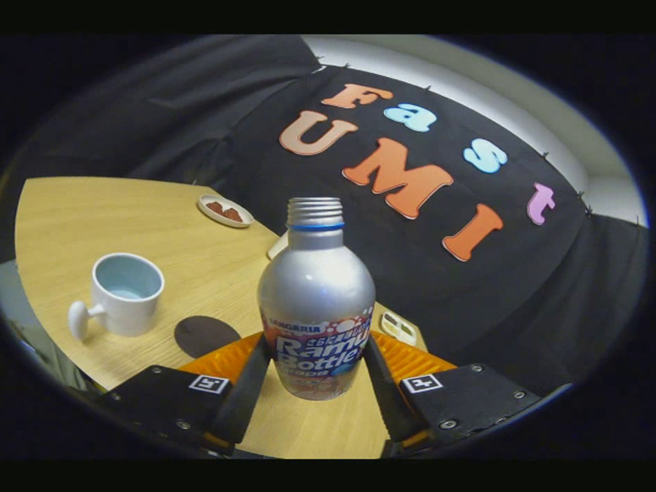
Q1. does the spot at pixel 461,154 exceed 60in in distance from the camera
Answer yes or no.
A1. No

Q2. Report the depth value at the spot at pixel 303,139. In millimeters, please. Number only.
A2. 832

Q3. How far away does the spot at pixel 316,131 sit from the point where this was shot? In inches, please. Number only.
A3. 32.3

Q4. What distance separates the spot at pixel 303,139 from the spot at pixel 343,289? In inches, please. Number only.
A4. 35.8

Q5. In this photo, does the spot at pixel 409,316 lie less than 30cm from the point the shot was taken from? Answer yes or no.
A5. No

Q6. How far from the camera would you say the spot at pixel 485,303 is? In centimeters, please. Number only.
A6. 70.4

